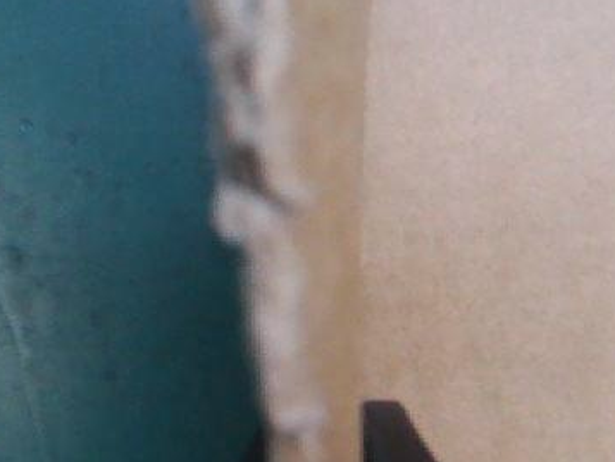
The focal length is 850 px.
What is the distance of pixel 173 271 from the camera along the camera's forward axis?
0.18m

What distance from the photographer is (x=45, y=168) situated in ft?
0.59

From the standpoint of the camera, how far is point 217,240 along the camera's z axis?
0.18 m

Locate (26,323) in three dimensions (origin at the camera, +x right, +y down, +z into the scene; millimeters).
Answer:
(-61, 20, 187)

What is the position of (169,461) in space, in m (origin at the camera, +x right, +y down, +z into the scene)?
(-0.031, 0.052, 0.193)

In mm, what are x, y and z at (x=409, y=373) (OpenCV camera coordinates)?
(21, 29, 172)

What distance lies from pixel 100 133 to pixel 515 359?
0.10 m

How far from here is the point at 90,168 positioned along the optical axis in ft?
0.59

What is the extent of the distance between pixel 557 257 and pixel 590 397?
0.097 ft

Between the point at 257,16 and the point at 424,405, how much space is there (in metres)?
0.08

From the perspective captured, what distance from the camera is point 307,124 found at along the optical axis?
6.38 inches

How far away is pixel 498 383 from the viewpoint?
171 millimetres

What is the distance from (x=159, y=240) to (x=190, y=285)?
0.01 meters

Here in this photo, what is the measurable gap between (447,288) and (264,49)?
5.8 cm

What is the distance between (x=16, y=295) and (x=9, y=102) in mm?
41

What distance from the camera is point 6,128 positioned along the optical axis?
17.9 centimetres

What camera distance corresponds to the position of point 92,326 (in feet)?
0.61

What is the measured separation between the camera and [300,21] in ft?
0.52
